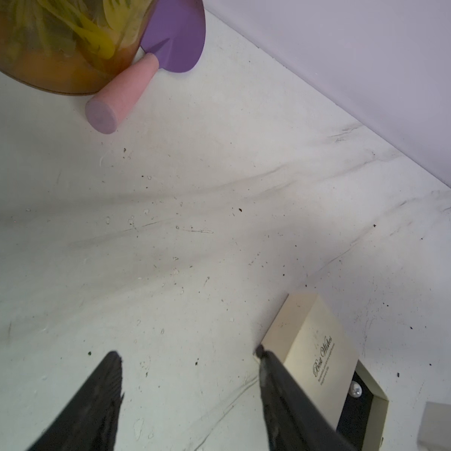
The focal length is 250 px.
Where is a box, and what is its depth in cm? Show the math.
Position in the image: (306, 339)
Edge pixels: (280, 309), (383, 428)
Size in pixels = sqrt((383 - 280)^2 + (428 - 309)^2) = 157 px
Physical size ≈ 15.4 cm
Depth = focal length * physical size / size in pixels = 250 * 15.4 / 157 = 24.5 cm
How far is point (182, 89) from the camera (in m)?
0.27
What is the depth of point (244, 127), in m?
0.31
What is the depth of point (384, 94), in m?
0.44
